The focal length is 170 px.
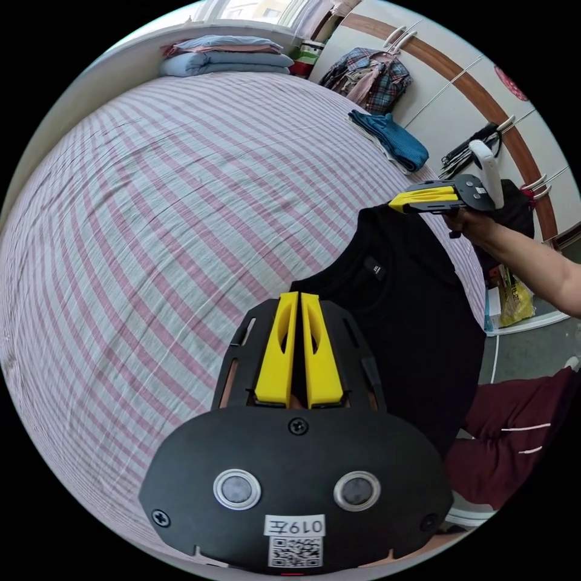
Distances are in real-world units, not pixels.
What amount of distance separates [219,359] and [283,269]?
0.137 m

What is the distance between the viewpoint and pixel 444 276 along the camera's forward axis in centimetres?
34.7

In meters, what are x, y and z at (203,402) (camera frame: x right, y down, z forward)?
(-0.108, 0.132, 0.164)

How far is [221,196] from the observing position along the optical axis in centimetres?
21.1

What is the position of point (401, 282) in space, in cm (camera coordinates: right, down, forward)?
(21.2, -2.1, 29.2)

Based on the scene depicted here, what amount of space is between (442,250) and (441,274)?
73mm

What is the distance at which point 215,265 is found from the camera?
0.637 feet

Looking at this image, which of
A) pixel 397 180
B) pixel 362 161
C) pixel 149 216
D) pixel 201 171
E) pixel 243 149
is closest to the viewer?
pixel 149 216

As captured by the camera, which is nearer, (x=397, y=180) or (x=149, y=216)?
(x=149, y=216)

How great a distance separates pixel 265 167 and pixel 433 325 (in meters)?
0.473

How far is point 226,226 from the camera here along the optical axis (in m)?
0.206

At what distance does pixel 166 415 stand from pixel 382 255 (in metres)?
0.418

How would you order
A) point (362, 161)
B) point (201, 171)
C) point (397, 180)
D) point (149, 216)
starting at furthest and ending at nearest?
point (397, 180) > point (362, 161) > point (201, 171) > point (149, 216)

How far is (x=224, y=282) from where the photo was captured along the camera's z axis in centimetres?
19.5

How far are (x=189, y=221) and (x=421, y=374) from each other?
48.4cm

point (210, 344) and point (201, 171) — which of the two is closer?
point (210, 344)

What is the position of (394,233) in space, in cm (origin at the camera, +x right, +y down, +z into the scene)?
(21.5, -12.7, 30.9)

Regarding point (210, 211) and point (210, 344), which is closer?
point (210, 344)

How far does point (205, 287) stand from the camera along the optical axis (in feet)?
0.614

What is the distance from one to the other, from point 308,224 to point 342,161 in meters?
0.243

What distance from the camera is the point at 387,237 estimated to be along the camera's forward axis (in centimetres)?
29.8

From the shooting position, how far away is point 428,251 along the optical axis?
0.338 meters

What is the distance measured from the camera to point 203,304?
18.4cm
